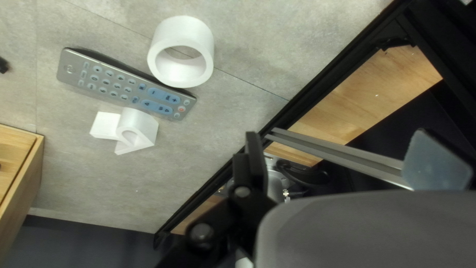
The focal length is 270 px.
To decrease the gap between the remote and the white tape roll by moving only the remote, do I sweep it right or left in the image? Format: JSON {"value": "right"}
Would the white bracket get closer to the centre if the camera's view shifted left? Format: JSON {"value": "yes"}
To touch the white tape roll and then the remote, should the gripper travel to the left or right? Format: JSON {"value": "left"}
Suppose the picture is drawn on a screen starting at its top row. Which shows up first, the remote or the white bracket? Format: JSON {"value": "the remote"}
After spinning the image a full circle, would the white bracket lie left or right of centre? Format: JSON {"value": "left"}
If a waterline drawn on the image rose steadily from its bottom edge, which of the white tape roll or the white bracket would it reach first? Format: JSON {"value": "the white bracket"}
